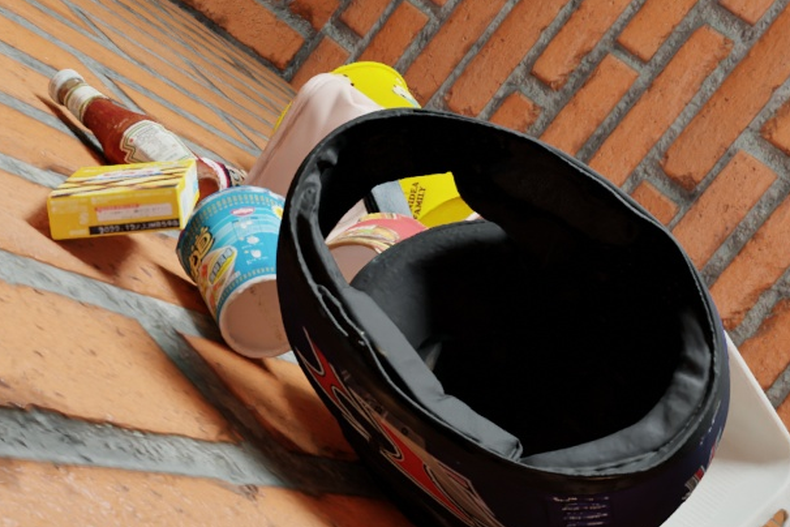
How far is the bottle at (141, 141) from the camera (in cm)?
108.0
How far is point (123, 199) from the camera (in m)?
0.826
